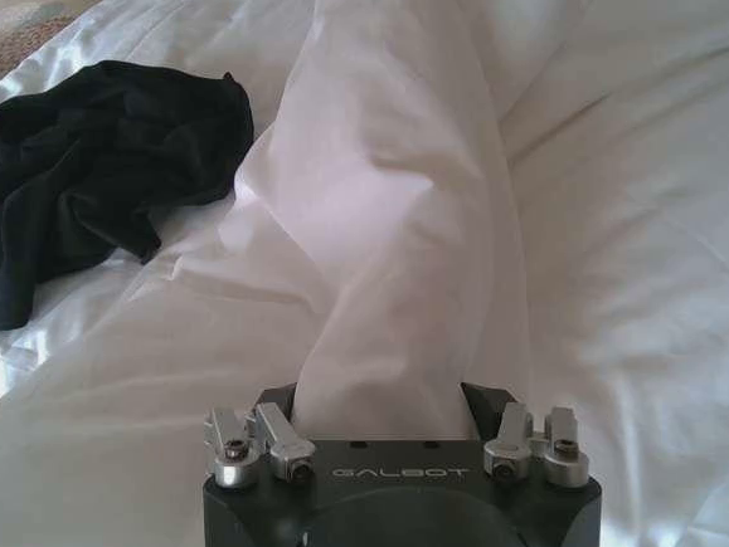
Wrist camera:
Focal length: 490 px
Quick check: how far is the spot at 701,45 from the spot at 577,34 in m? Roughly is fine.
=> 0.09 meters
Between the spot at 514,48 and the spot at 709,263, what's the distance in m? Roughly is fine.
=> 0.18 meters
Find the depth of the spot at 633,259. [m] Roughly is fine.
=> 0.29 meters
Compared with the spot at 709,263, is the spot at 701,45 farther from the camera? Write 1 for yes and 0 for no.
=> 1
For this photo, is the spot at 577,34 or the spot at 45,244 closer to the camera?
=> The spot at 577,34
